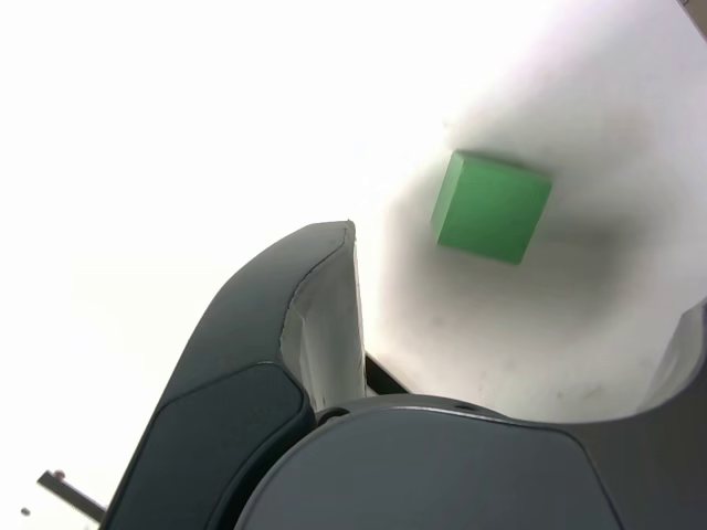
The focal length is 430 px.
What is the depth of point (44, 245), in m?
0.267
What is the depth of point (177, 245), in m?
0.258
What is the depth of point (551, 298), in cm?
24.5
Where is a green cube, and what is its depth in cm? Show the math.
Pixel: (492, 208)
Endpoints: (476, 254), (503, 162)
Size in the image = sqrt((503 - 476)**2 + (254 - 162)**2) = 96 px
Real size ~ 4.3 cm
Distance = focal length * real size / size in the image = 430 * 4.3 / 96 = 19.3 cm
